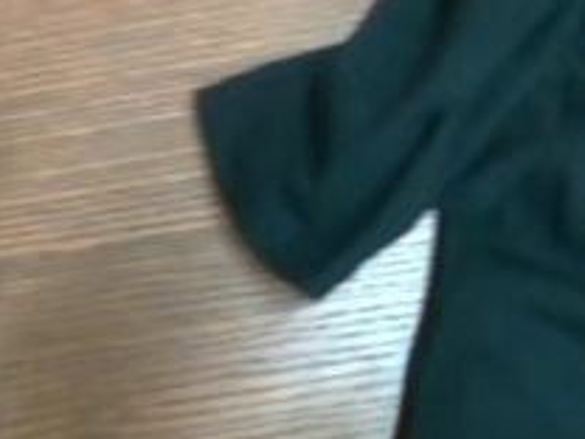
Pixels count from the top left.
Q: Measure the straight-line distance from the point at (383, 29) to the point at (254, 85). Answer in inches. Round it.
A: 2 inches.
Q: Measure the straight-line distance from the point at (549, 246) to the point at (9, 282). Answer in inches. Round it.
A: 8 inches.
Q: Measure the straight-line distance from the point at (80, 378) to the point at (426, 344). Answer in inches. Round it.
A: 5 inches.
